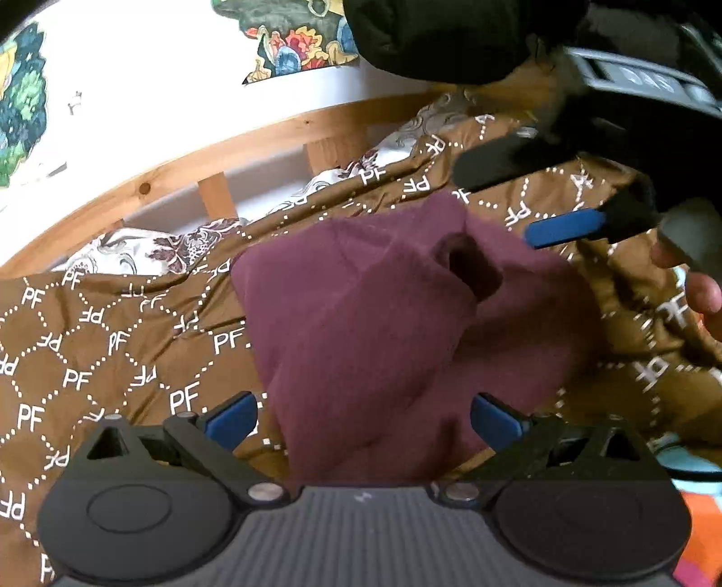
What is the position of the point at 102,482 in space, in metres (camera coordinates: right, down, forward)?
(-0.056, 0.036, 0.048)

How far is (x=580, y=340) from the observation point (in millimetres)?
207

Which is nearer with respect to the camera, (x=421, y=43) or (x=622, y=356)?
(x=622, y=356)

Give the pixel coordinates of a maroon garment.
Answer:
[375, 325]

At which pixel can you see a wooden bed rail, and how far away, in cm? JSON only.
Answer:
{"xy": [181, 176], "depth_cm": 42.3}

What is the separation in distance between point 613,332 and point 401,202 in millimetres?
268

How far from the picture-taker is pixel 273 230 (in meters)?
0.389

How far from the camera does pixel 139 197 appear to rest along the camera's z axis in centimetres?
40.3

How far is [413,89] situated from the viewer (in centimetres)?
57.8

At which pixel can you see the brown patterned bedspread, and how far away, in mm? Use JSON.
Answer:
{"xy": [113, 343], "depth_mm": 291}

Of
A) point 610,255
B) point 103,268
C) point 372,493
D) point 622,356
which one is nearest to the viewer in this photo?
point 372,493

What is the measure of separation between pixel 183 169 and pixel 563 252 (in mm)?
508

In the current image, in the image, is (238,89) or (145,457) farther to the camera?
(238,89)

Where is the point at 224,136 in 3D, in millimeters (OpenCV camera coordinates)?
(-218, -276, 436)

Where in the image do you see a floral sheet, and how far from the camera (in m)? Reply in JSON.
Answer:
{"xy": [136, 253], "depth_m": 0.399}

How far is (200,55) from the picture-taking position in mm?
387

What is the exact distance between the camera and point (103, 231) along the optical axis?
1.286ft

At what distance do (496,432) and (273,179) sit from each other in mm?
525

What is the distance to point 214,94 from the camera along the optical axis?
434mm

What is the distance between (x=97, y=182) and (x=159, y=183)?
0.143 metres

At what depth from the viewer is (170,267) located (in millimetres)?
409
